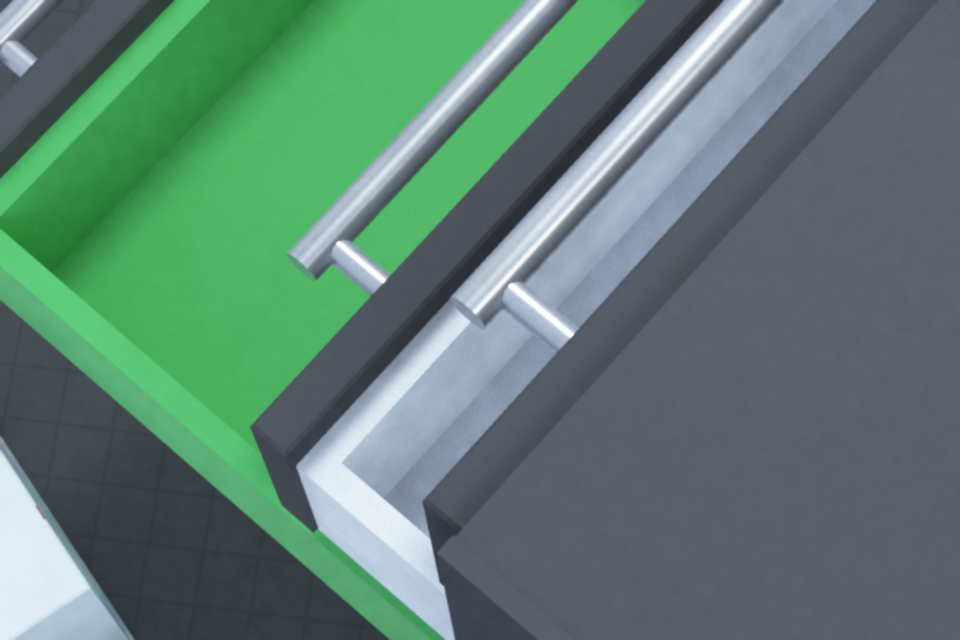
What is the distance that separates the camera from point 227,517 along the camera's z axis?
1.104 metres

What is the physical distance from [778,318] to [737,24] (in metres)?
0.097

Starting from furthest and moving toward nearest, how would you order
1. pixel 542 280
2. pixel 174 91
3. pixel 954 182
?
pixel 174 91 → pixel 542 280 → pixel 954 182

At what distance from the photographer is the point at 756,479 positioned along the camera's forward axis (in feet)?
2.064

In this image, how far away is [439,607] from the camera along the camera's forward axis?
765mm

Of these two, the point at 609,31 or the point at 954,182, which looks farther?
the point at 609,31

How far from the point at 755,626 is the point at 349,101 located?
14.46 inches

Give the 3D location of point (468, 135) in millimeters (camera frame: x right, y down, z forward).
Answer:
(-4, -58, 943)

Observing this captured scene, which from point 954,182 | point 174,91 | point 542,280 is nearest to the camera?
point 954,182

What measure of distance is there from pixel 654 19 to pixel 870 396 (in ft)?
0.548

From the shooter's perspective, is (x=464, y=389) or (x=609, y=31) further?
(x=609, y=31)

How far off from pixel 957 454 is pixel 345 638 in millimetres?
492

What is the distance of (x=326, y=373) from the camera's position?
2.433 feet

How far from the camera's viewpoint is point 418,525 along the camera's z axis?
2.665 feet

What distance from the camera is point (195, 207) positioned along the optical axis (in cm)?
93.9

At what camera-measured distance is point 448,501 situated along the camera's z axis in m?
0.637

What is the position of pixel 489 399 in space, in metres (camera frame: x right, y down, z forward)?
(0.003, 0.022, 0.822)

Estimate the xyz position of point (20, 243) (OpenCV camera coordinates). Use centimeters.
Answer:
(-13.8, -2.3, 89.6)

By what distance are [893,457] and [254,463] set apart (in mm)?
263

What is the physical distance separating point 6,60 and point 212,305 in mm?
98

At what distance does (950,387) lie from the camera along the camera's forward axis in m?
0.634

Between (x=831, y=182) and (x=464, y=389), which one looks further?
(x=464, y=389)

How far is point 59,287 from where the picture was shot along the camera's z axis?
0.863 m
